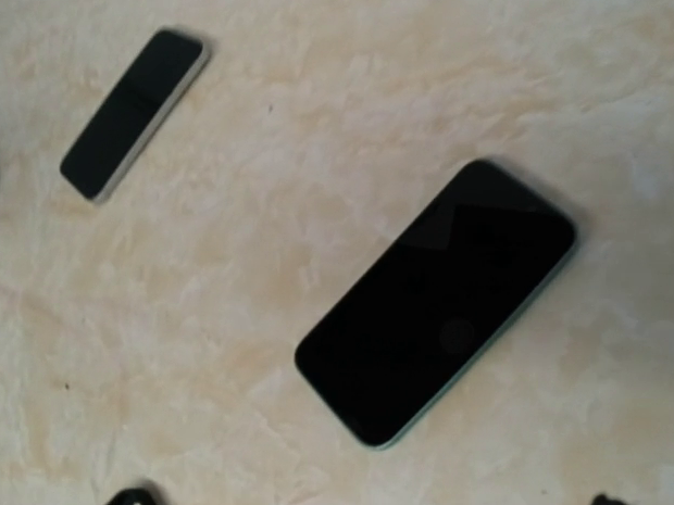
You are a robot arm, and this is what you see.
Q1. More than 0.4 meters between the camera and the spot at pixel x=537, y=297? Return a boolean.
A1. False

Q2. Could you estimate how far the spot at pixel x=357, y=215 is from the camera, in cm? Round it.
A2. About 31 centimeters

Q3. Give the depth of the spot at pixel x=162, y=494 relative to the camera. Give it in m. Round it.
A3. About 0.29 meters

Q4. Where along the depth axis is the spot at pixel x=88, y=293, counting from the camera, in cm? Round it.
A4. About 37 centimeters

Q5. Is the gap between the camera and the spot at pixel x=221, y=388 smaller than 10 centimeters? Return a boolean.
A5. False

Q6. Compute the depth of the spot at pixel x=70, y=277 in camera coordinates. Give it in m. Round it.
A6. About 0.38 meters

